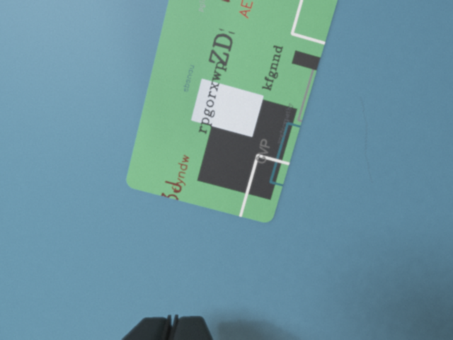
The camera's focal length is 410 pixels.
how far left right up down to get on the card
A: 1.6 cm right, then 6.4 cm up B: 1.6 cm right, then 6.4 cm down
A

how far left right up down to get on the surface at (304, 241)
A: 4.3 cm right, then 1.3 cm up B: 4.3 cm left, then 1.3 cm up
A

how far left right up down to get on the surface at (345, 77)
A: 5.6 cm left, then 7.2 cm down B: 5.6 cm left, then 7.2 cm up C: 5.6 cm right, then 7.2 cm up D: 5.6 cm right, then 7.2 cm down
C

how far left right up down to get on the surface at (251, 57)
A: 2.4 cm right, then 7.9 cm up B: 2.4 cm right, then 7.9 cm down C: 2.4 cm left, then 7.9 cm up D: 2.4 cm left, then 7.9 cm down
A

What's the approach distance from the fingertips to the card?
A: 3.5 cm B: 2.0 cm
A

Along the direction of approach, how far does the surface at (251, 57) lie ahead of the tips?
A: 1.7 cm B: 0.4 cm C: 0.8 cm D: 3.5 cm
D

